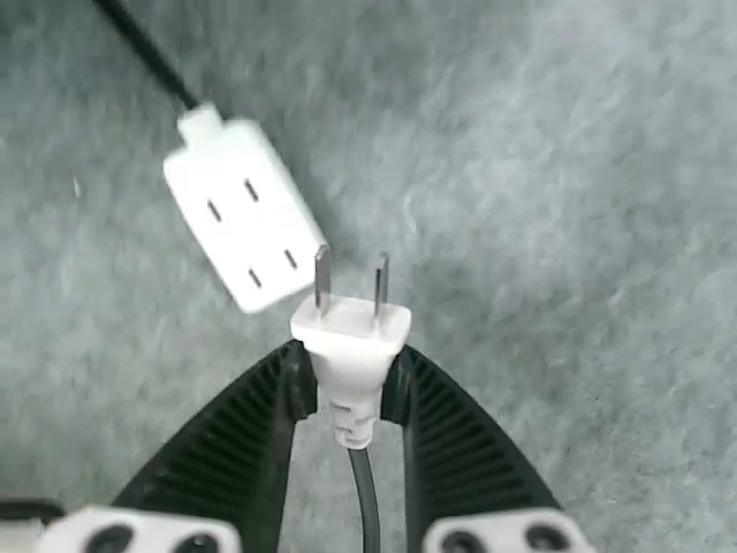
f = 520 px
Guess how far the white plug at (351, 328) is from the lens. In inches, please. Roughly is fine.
4 in
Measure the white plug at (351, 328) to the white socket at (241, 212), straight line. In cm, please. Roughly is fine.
5 cm
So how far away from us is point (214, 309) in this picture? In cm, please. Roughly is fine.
18 cm
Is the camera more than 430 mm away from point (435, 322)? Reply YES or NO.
NO
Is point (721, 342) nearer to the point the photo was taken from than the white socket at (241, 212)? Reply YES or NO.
NO
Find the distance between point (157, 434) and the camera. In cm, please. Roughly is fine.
19 cm
